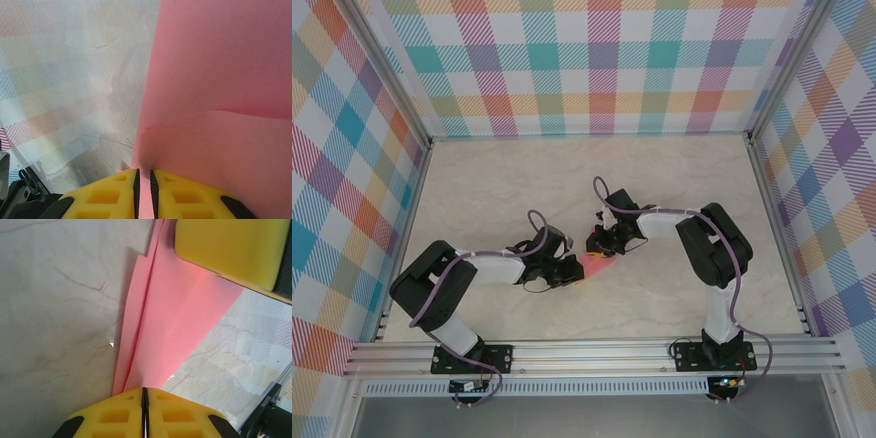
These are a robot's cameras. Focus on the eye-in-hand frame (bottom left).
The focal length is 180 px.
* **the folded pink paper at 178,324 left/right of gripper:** Right.
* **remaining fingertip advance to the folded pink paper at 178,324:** 0.023 m.
